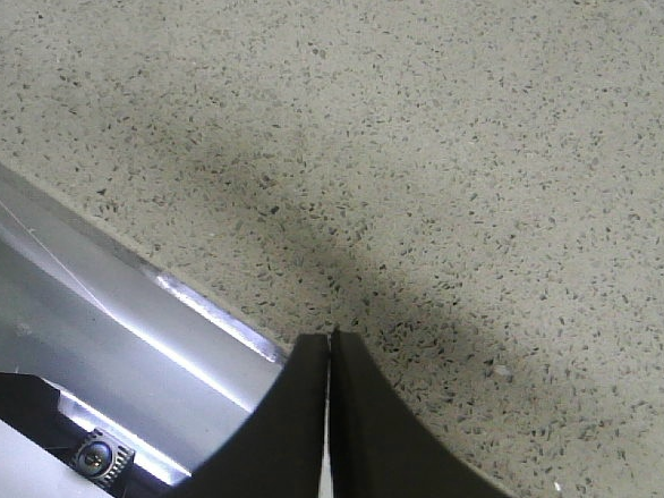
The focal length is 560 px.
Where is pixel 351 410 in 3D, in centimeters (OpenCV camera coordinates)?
(0.3, 2.4, 8.4)

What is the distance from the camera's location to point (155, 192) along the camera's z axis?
0.21 metres

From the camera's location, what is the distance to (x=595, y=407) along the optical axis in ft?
0.66

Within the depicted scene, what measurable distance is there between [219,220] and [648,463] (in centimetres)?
17.5

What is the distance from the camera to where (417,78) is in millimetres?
251

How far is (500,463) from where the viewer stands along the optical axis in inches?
7.50

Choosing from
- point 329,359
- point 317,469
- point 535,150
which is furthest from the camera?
point 535,150

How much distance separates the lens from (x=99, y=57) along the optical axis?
0.774 feet

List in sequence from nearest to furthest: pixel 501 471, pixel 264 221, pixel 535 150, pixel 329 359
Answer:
pixel 329 359, pixel 501 471, pixel 264 221, pixel 535 150

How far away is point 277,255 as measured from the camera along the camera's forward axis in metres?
0.21

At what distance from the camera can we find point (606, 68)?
265 millimetres

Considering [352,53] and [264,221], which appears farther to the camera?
[352,53]

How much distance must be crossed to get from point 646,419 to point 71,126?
241 mm

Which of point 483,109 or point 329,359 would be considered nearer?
point 329,359

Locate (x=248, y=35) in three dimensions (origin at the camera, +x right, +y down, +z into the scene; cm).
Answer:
(-3.7, -9.5, 24.9)

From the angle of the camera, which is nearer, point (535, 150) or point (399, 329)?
point (399, 329)

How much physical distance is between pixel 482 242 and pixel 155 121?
0.14m

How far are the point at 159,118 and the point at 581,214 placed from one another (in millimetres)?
178

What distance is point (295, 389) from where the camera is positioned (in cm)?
8.9

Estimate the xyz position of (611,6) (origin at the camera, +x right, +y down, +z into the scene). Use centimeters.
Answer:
(14.0, -12.2, 28.2)

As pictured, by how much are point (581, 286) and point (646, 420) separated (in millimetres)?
51

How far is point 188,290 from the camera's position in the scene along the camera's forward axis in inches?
8.05

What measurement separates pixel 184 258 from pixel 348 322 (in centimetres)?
6.5
